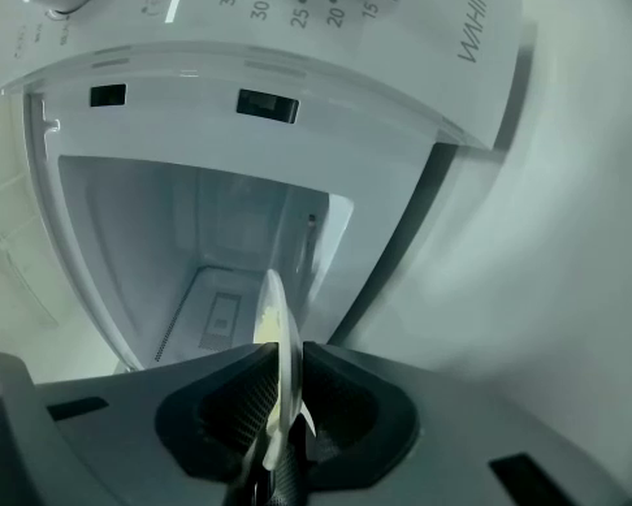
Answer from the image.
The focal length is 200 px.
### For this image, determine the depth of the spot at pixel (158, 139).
About 64 millimeters

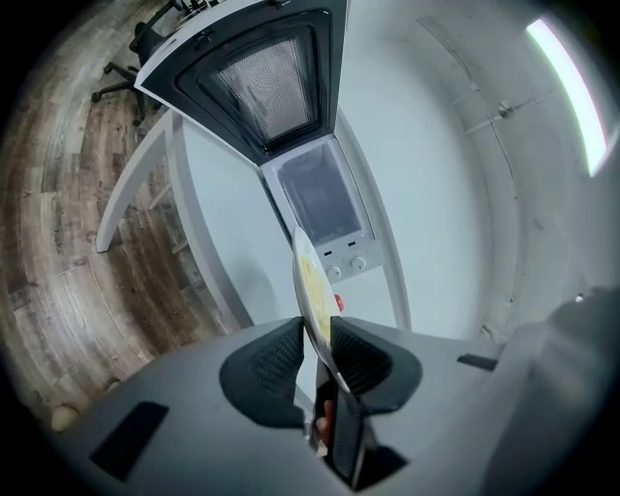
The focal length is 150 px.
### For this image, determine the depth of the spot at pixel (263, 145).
About 308 millimeters

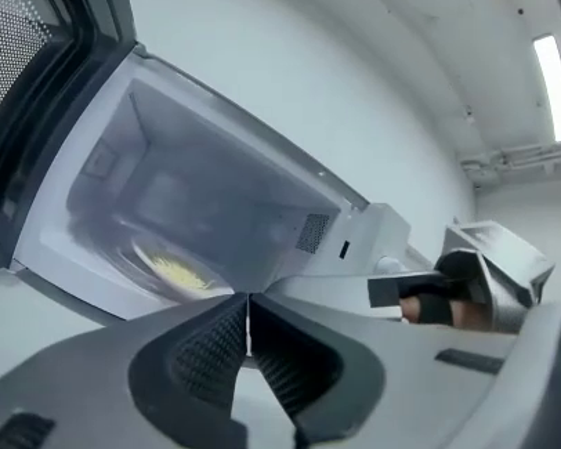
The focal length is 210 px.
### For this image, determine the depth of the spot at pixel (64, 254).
About 124 millimeters

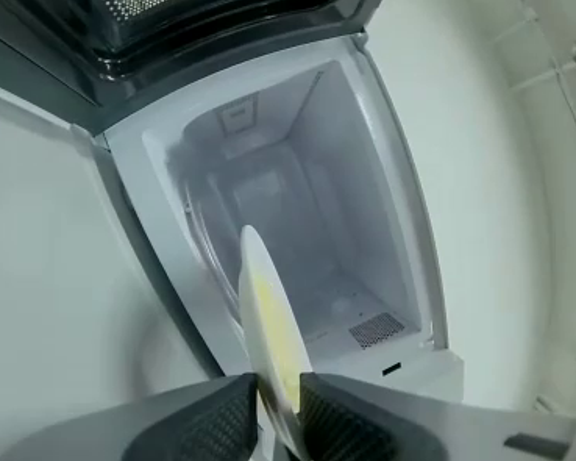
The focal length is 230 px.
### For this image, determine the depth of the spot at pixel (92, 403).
About 73 millimeters

